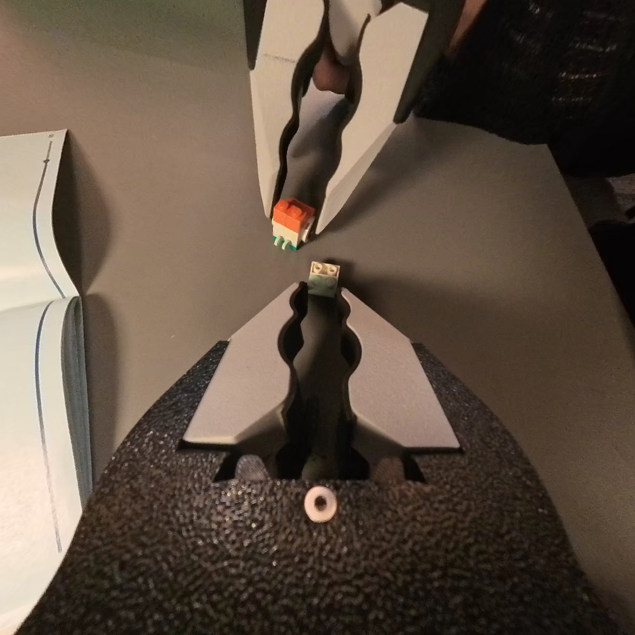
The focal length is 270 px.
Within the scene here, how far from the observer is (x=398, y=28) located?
0.12 m

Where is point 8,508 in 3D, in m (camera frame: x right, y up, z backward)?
(-0.119, -0.074, -0.103)

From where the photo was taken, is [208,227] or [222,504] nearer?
[222,504]

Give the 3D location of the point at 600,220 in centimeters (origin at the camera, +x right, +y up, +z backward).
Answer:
(21.9, 7.5, -20.9)

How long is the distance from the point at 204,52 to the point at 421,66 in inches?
7.38

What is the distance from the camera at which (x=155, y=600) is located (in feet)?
0.13

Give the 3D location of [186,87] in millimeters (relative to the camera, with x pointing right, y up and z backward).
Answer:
(-96, 168, -197)

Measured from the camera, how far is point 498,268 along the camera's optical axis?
0.18 meters

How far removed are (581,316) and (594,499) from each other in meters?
0.10

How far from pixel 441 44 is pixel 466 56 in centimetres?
11.1

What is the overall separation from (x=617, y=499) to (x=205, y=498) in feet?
0.68

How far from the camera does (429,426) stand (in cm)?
6.8

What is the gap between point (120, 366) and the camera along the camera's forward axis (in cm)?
13.2

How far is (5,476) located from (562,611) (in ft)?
0.56

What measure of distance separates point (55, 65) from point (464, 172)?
30.3 cm

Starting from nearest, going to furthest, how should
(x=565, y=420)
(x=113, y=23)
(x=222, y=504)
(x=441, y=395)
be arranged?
(x=222, y=504)
(x=441, y=395)
(x=565, y=420)
(x=113, y=23)

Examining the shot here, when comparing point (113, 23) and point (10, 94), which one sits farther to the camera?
point (113, 23)

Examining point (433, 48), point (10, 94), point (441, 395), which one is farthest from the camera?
point (10, 94)

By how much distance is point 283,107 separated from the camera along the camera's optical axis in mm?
127

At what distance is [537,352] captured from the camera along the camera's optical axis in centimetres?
16.2

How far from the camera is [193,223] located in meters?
0.16

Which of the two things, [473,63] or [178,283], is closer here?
[178,283]

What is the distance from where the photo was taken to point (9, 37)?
19.1 centimetres
